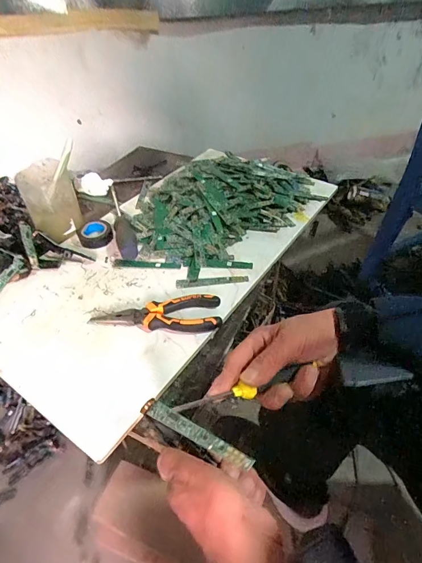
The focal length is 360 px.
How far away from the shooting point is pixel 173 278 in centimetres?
49.7

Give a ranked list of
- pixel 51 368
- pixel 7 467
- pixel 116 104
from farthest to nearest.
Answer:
pixel 116 104 > pixel 7 467 > pixel 51 368

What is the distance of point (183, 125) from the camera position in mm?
1335

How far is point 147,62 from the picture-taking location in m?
1.09

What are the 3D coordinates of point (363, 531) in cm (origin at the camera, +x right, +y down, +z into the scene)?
(28.3, 46.3, 65.8)

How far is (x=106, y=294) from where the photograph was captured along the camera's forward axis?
47.7cm

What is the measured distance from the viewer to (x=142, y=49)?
3.488 ft

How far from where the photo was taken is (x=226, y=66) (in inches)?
42.06

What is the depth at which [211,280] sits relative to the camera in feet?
1.62

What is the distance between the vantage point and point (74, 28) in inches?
40.96

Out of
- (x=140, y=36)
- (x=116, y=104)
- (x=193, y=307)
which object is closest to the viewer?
(x=193, y=307)

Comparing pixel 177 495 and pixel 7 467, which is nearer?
pixel 177 495

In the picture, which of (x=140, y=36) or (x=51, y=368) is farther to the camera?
(x=140, y=36)

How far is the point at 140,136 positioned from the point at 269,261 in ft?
3.40

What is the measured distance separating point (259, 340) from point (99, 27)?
1.11 meters

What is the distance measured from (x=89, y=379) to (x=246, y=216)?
1.072ft

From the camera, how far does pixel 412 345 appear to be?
35.5cm

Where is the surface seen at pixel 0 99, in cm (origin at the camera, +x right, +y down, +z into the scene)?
(-66.4, -57.5, 112.4)

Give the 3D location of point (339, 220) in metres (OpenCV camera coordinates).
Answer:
(0.422, -0.199, 1.170)

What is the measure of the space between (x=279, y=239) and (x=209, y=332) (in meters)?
0.21

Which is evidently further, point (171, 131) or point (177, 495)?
point (171, 131)

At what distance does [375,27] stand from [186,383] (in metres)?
0.89

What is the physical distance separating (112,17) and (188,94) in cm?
30.8
